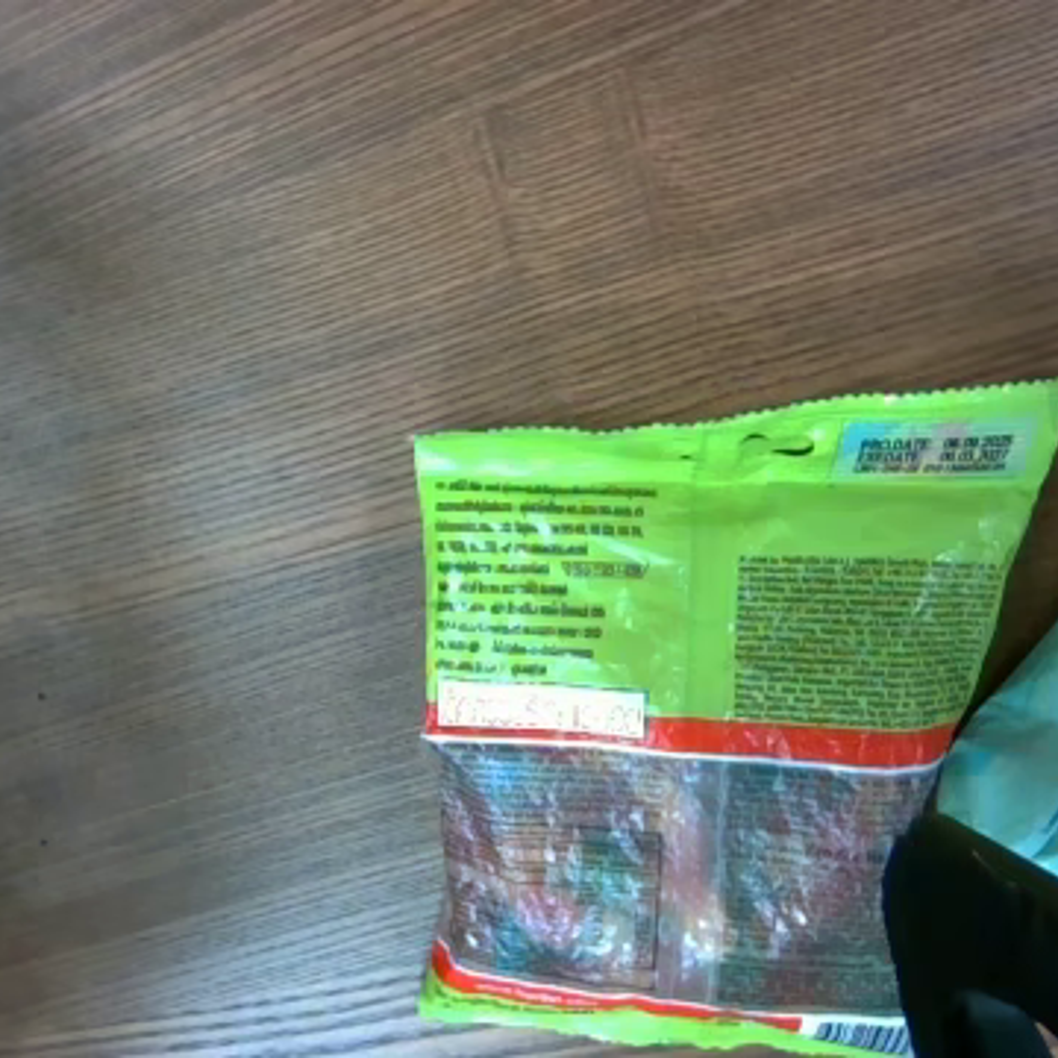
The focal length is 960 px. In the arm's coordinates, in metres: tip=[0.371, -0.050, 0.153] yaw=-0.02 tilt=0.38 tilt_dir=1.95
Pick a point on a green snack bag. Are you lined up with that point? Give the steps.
Green snack bag: pixel (718, 583)
Going straight down, the gripper lands at: (499, 617)
Gap right in the image ~ 0.050 m
Gap up in the image ~ 0.010 m
Image right, in the arm's axes = (cos(yaw), sin(yaw)) = (cos(-0.02), sin(-0.02)) = (1.000, -0.020)
Image up, in the arm's axes = (-sin(yaw), cos(yaw)) = (0.020, 1.000)
Move = gap right * image right + gap up * image up = 0.050 * (1.000, -0.020) + 0.010 * (0.020, 1.000) = (0.050, 0.009) m
Target = tip + move = (0.371, -0.050) + (0.050, 0.009) = (0.421, -0.041) m
Distance to move = sqrt(0.050**2 + 0.009**2) = 0.051 m
Lined up (within 0.02 m)? 0.051 >= 0.02, so no
